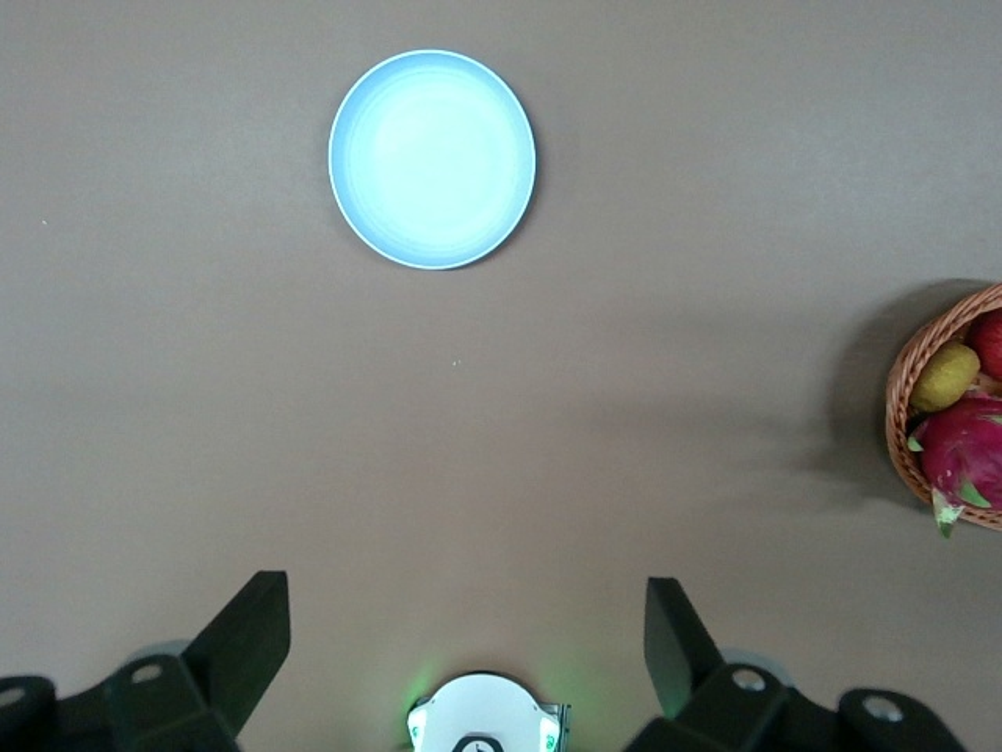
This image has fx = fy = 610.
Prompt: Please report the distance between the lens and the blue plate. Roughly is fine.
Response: 59 cm

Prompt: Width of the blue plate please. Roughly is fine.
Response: 20 cm

